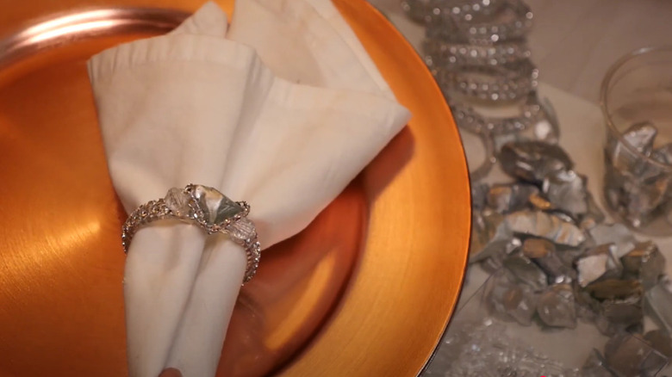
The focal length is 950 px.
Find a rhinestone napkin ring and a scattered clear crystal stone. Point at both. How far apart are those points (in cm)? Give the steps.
Rhinestone napkin ring: at (202, 217), depth ≈ 33.4 cm
Scattered clear crystal stone: at (545, 227), depth ≈ 44.3 cm
Offset across the image ≈ 14.5 cm
Depth offset = 44.3 − 33.4 = 10.9 cm
Total distance = √(offset across the image² + depth offset²) = √(14.5² + 10.9²) = 18.1 cm
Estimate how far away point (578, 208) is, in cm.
46.1
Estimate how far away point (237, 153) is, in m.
0.36
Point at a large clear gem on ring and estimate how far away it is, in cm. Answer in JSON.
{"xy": [214, 205], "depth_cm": 33.1}
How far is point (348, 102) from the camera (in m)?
0.38
